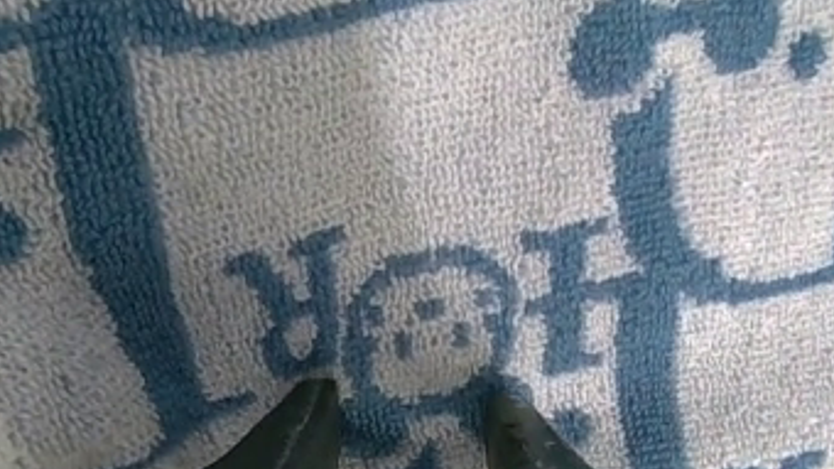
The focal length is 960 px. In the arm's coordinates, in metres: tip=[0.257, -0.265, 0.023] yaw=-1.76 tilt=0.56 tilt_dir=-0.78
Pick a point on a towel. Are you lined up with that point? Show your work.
Towel: at (445, 65)
Spot straight below the gripper: (410, 417)
Offset right in the image ≈ 0.003 m
Offset up in the image ≈ 0.054 m
Image right, in the arm's axes = (cos(yaw), sin(yaw)) = (cos(-1.76), sin(-1.76)) = (-0.188, -0.982)
Image up, in the arm's axes = (-sin(yaw), cos(yaw)) = (0.982, -0.188)
Move = offset right × image right + offset up × image up = 0.003 × (-0.188, -0.982) + 0.054 × (0.982, -0.188) = (0.052, -0.013) m
New position = tip + move = (0.257, -0.265) + (0.052, -0.013) = (0.309, -0.278) m
Length of the move = √(0.052² + (-0.013)²) = 0.054 m
Lined up (within 0.02 m)? 0.054 ≥ 0.02, so no
